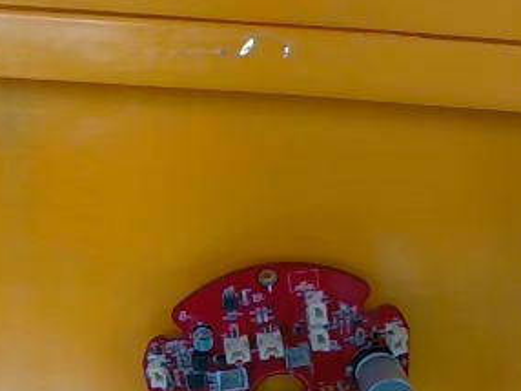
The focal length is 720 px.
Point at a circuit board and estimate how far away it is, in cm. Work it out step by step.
Position in the image: (228, 344)
Opposite edges: (144, 372), (406, 358)
Span in the image = sqrt((406 - 144)**2 + (372 - 358)**2) = 262 px
True span ~ 9.1 cm
Depth = focal length * true span / span in the image = 720 * 9.1 / 262 = 25.0 cm
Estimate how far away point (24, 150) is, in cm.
23.3
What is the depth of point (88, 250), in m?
0.245
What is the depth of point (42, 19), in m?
0.159
